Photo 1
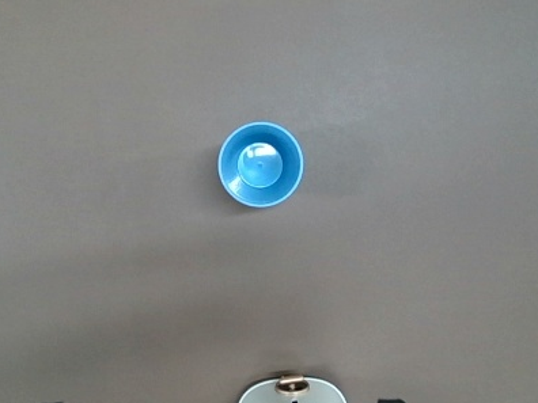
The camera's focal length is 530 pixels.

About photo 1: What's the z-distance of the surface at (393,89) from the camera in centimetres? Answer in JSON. {"answer_cm": 61.0}
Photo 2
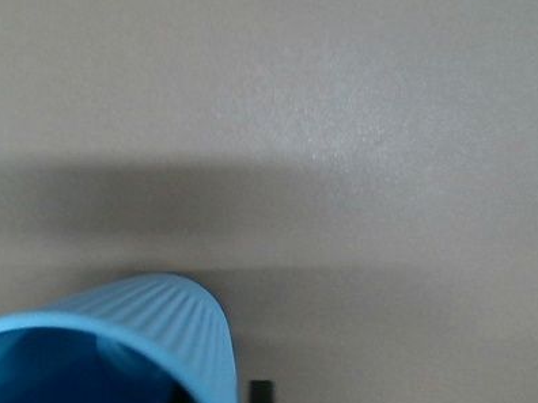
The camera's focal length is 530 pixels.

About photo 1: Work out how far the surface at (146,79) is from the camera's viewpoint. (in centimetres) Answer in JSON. {"answer_cm": 60.6}
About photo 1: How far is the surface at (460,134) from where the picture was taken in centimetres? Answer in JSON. {"answer_cm": 61.5}
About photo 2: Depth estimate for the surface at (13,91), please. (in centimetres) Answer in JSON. {"answer_cm": 19.7}
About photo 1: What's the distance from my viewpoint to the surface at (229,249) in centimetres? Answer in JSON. {"answer_cm": 62.2}
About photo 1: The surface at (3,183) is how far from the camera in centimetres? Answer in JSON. {"answer_cm": 61.1}
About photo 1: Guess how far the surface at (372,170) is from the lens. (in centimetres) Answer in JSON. {"answer_cm": 61.8}
